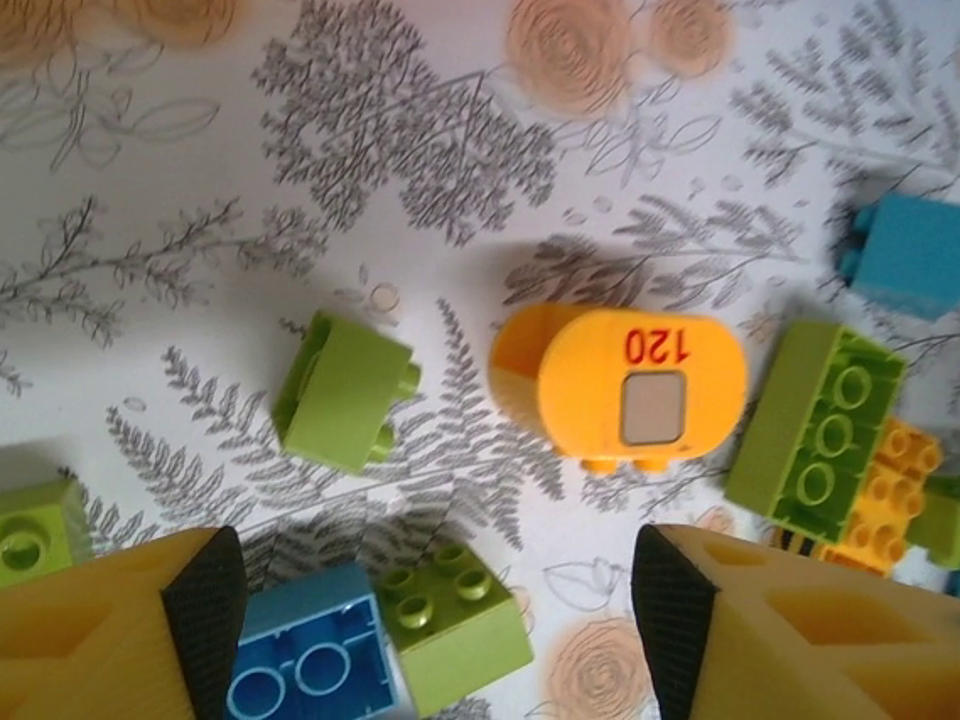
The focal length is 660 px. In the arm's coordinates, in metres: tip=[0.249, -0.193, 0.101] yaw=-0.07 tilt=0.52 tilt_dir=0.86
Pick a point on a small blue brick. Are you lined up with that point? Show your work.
Small blue brick: pixel (905, 268)
Spot straight below the gripper: (356, 462)
Error right in the picture ≈ 0.179 m
Error up in the picture ≈ 0.043 m
Picture right, in the arm's axes = (cos(yaw), sin(yaw)) = (cos(-0.07), sin(-0.07)) = (0.998, -0.070)
Picture up, in the arm's axes = (-sin(yaw), cos(yaw)) = (0.070, 0.998)
Move = error right * picture right + error up * picture up = 0.179 * (0.998, -0.070) + 0.043 * (0.070, 0.998) = (0.182, 0.030) m
New position = tip + move = (0.249, -0.193) + (0.182, 0.030) = (0.431, -0.163) m
Distance to move = sqrt(0.182^2 + 0.030^2) = 0.184 m
Lined up (within 0.02 m)? 0.184 >= 0.02, so no
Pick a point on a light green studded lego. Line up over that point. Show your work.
Light green studded lego: pixel (451, 619)
Spot straight below the gripper: (356, 462)
Error right in the picture ≈ 0.023 m
Error up in the picture ≈ -0.041 m
Picture right, in the arm's axes = (cos(yaw), sin(yaw)) = (cos(-0.07), sin(-0.07)) = (0.998, -0.070)
Picture up, in the arm's axes = (-sin(yaw), cos(yaw)) = (0.070, 0.998)
Move = error right * picture right + error up * picture up = 0.023 * (0.998, -0.070) + (-0.041) * (0.070, 0.998) = (0.020, -0.043) m
New position = tip + move = (0.249, -0.193) + (0.020, -0.043) = (0.269, -0.236) m
Distance to move = sqrt(0.020^2 + (-0.043)^2) = 0.047 m
Lined up before moving (within 0.02 m)? 0.047 >= 0.02, so no
